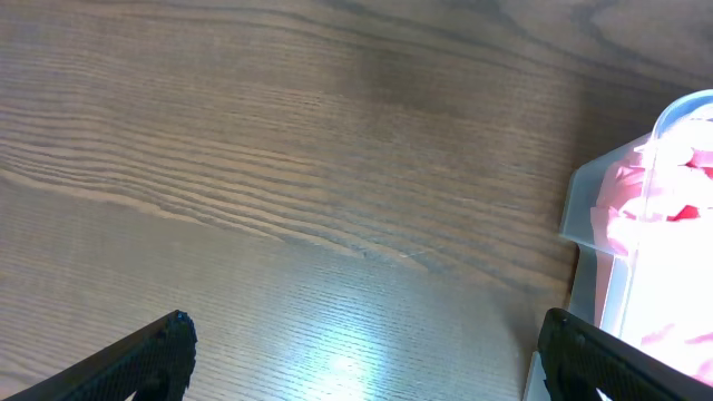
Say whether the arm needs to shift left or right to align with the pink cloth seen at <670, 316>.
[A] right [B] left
A
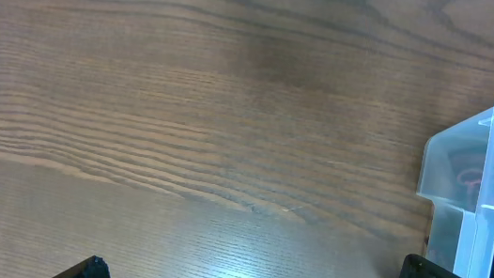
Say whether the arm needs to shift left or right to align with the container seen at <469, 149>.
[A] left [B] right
B
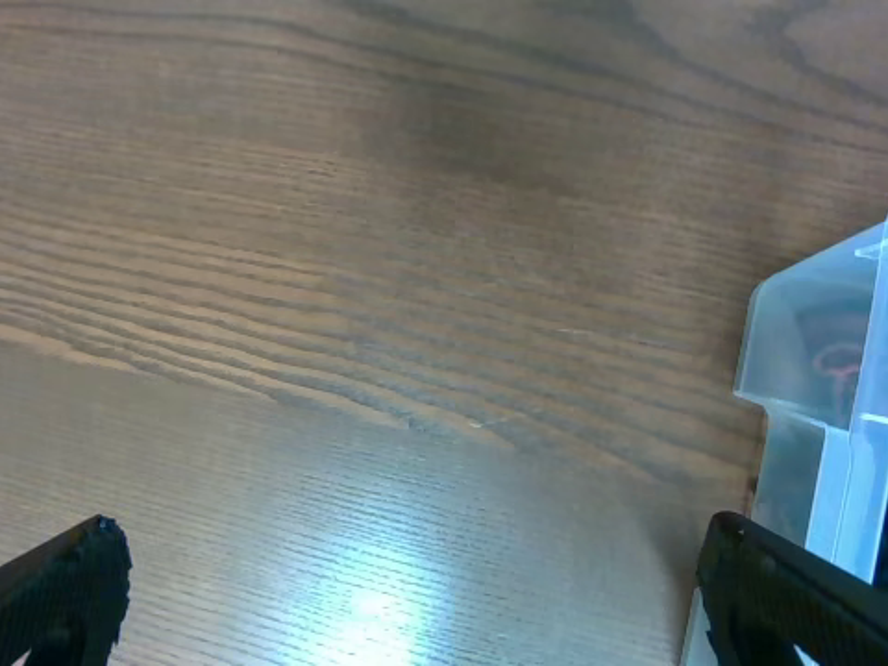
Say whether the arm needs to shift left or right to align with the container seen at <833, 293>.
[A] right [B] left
A
